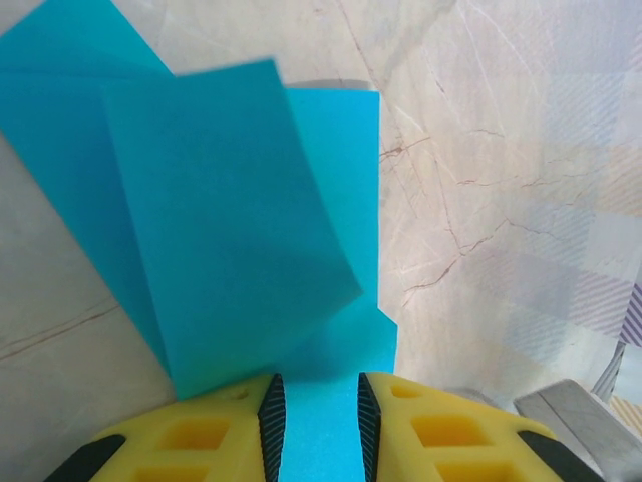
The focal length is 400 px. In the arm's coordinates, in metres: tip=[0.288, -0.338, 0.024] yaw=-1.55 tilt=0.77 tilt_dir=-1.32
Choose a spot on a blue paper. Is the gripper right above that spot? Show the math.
Blue paper: at (248, 270)
Spot straight below the gripper: (305, 383)
Error right in the image ≈ -0.015 m
Error up in the image ≈ 0.034 m
Image right, in the arm's axes = (cos(yaw), sin(yaw)) = (cos(-1.55), sin(-1.55)) = (0.021, -1.000)
Image up, in the arm's axes = (-sin(yaw), cos(yaw)) = (1.000, 0.021)
Move = error right · image right + error up · image up = -0.015 · (0.021, -1.000) + 0.034 · (1.000, 0.021) = (0.034, 0.016) m
Target = tip + move = (0.288, -0.338) + (0.034, 0.016) = (0.322, -0.322) m
Length of the move = √(0.034² + 0.016²) = 0.038 m
Lined up (within 0.02 m)? 0.038 ≥ 0.02, so no
